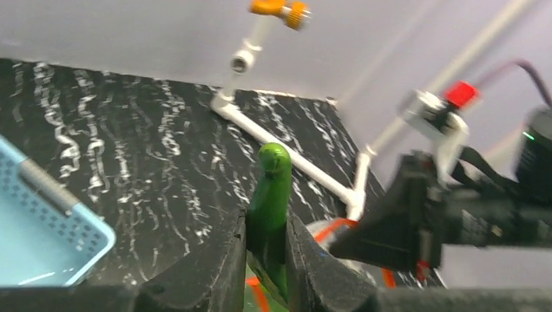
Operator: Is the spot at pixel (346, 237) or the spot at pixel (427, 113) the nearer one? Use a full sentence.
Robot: Of the spot at pixel (346, 237) and the spot at pixel (427, 113), the lower depth value goes to the spot at pixel (427, 113).
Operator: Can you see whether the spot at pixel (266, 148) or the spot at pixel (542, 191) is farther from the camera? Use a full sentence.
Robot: Of the spot at pixel (266, 148) and the spot at pixel (542, 191), the one sitting further away is the spot at pixel (542, 191).
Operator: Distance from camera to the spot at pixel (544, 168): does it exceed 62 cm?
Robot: no
